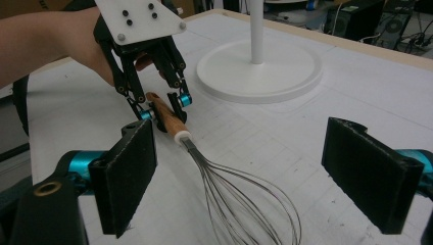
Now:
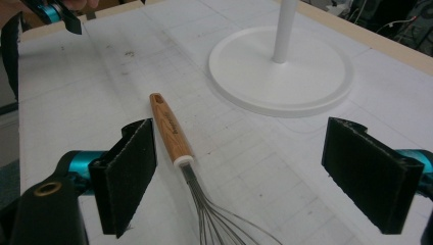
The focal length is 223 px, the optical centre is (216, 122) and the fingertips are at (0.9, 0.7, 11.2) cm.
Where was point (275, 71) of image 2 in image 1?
[254, 70]
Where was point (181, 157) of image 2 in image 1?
[181, 131]
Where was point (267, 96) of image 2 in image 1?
[249, 88]
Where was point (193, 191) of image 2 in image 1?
[194, 156]
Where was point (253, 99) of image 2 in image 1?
[238, 92]
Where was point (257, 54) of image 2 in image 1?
[238, 60]
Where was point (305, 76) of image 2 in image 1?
[281, 70]
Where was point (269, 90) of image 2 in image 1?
[250, 84]
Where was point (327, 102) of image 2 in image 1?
[301, 86]
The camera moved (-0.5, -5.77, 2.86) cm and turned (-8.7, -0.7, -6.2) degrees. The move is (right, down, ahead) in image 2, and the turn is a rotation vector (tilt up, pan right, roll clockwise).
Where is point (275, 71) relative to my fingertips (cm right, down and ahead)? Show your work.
Same point in image 1: (254, 70)
Lens distortion: small
Without the rotation = (254, 70) rotated by (8.7, 0.7, 6.2) degrees = (266, 37)
Parallax in y = 37 - 71 = -34 px
Pixels from centre = 37 - 122 = -85 px
Depth = (focal length × move down - pixels from centre × move ahead) / parallax = (223 × (-5.77) - (-85) × 2.86) / (-34) = (-1286.71 - (-243.1)) / (-34) = -1043.61 / (-34) = 30.7 cm
Right of the camera = (x - centre x) × depth / focal length = (275 - 216) × 30.7 / 223 = 8.1 cm
Down from the camera = (y - centre y) × depth / focal length = (71 - 122) × 30.7 / 223 = -7.0 cm
Offset = (right, down, depth) - fingertips = (8.1, -7.0, 30.7) - (0.9, 0.7, 11.2) = (7.2, -7.7, 19.5) cm
Between the fingers? no
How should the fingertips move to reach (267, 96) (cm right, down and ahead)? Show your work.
Same point in image 1: (249, 88)
Lens distortion: small
Without the rotation = (249, 88) rotated by (8.7, 0.7, 6.2) degrees = (258, 56)
Parallax in y = 56 - 96 = -40 px
Pixels from centre = 56 - 122 = -66 px
Depth = (focal length × move down - pixels from centre × move ahead) / parallax = (223 × (-5.77) - (-66) × 2.86) / (-40) = (-1286.71 - (-188.76)) / (-40) = -1097.95 / (-40) = 27.4 cm
Right of the camera = (x - centre x) × depth / focal length = (267 - 216) × 27.4 / 223 = 6.3 cm
Down from the camera = (y - centre y) × depth / focal length = (96 - 122) × 27.4 / 223 = -3.2 cm
Offset = (right, down, depth) - fingertips = (6.3, -3.2, 27.4) - (0.9, 0.7, 11.2) = (5.4, -3.9, 16.2) cm
Between the fingers? no
